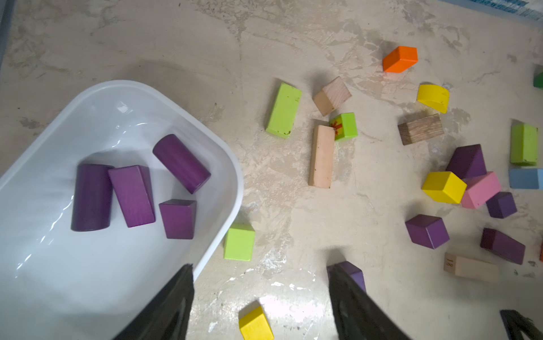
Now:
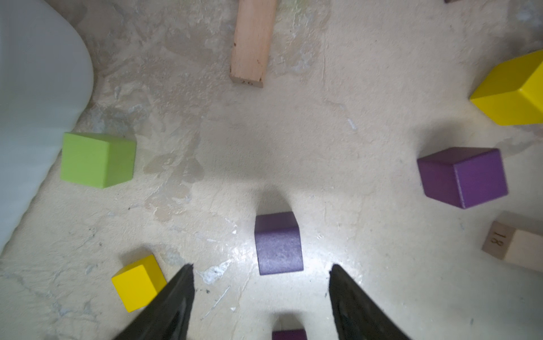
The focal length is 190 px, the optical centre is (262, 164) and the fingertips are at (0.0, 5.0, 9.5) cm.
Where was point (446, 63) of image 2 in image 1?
[409, 172]
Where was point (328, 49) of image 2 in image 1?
[355, 167]
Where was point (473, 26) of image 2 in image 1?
[416, 155]
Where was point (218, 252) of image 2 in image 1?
[304, 297]
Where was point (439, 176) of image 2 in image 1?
[419, 232]
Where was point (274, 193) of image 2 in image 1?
[335, 250]
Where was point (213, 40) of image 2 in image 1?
[297, 163]
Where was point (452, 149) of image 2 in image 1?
[420, 216]
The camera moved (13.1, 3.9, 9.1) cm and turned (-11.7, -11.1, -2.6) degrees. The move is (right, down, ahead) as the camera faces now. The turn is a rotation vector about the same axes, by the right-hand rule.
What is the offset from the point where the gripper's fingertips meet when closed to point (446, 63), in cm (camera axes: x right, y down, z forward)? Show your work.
Match in image 1: (409, 172)
Lens distortion: small, but non-square pixels can throw off triangulation
Estimated depth ~ 13.9 cm
Right of the camera ~ 13.6 cm
Down from the camera ~ -6.9 cm
Offset = (right, down, depth) - fingertips = (13.6, -6.9, 13.9) - (0.0, 5.0, 9.5) = (13.6, -11.9, 4.4) cm
Would closing now pinch that exact spot? no
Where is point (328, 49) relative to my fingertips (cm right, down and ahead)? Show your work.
Match in image 1: (355, 167)
Lens distortion: small, but non-square pixels can throw off triangulation
Estimated depth ~ 14.0 cm
Right of the camera ~ 4.8 cm
Down from the camera ~ -8.0 cm
Offset = (right, down, depth) - fingertips = (4.8, -8.0, 14.0) - (0.0, 5.0, 9.5) = (4.8, -13.0, 4.5) cm
Would closing now pinch that exact spot? no
